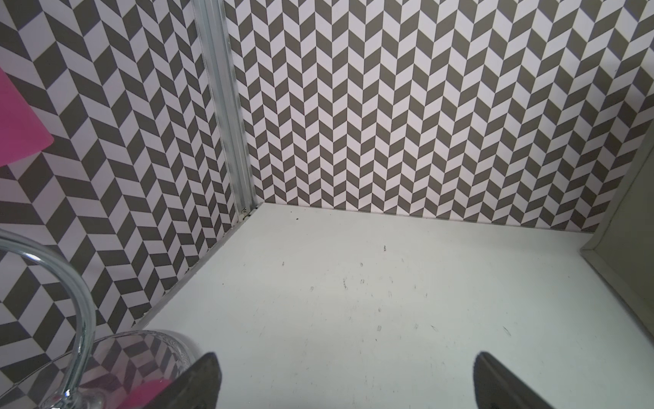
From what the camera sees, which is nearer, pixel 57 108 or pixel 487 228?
pixel 57 108

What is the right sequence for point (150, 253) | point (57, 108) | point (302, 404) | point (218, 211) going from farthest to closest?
point (218, 211) > point (150, 253) > point (57, 108) > point (302, 404)

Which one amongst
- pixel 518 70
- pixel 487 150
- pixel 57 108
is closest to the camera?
pixel 57 108

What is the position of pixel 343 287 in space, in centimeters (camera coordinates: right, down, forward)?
(2.1, 9.8, 32.1)

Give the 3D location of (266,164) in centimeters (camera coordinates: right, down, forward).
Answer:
(-12.2, -7.6, 52.2)

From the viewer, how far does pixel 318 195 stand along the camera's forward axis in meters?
0.528

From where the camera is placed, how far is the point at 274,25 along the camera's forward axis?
419 millimetres

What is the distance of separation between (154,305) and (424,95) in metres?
0.500

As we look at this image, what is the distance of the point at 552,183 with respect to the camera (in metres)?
0.435

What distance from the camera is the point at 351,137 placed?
469 mm

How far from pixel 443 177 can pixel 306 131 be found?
0.262 m

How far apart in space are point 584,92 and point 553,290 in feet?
0.918

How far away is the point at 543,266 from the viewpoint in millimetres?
350

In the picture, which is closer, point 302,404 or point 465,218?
point 302,404

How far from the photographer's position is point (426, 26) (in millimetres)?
378

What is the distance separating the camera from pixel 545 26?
1.150ft

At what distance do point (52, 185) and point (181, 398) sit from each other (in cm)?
28.3

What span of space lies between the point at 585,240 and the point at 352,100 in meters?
0.430

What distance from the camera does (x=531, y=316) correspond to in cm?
27.9

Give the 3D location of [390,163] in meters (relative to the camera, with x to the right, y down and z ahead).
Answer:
(0.117, -0.070, 0.473)

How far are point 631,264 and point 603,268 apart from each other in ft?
0.106

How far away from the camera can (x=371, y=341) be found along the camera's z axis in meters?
0.258

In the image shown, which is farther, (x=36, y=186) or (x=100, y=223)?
(x=100, y=223)
